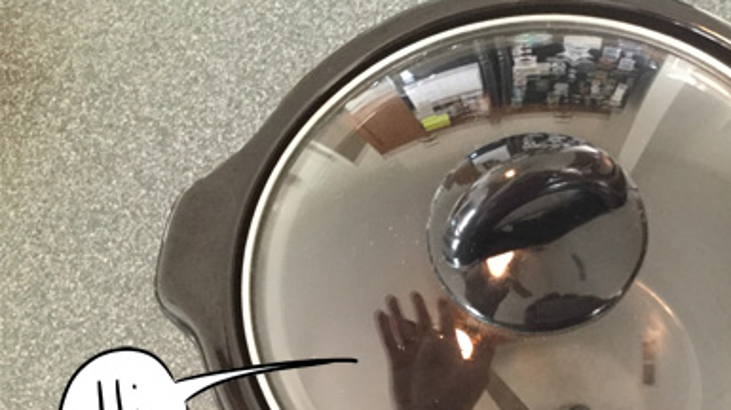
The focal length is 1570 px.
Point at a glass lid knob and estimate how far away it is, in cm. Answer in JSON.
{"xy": [538, 232], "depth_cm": 59.6}
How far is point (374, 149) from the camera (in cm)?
65.3
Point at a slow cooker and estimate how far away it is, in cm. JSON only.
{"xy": [557, 306], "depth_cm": 60.2}
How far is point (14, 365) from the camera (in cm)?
81.5
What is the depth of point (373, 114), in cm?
65.6
